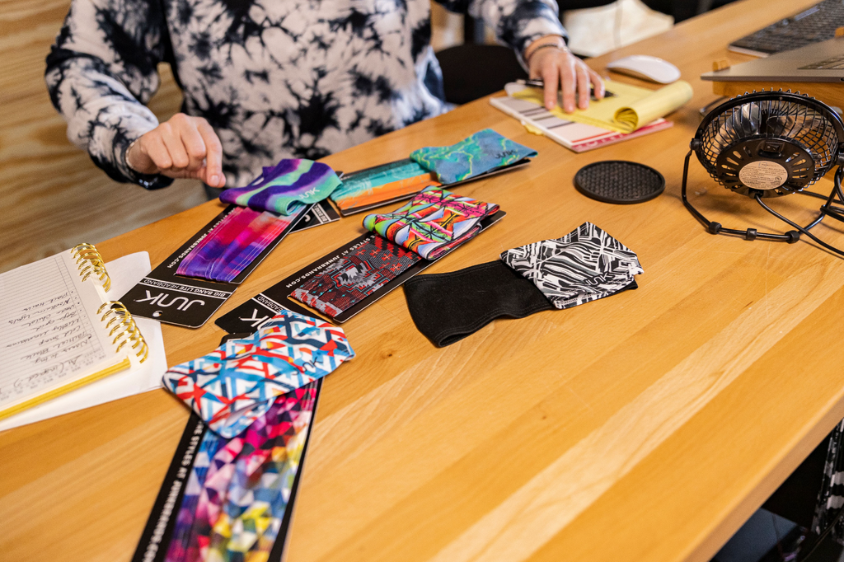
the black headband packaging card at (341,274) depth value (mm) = 649
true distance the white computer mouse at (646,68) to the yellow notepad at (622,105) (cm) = 13.6
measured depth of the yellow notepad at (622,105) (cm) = 86.5
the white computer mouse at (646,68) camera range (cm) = 96.3
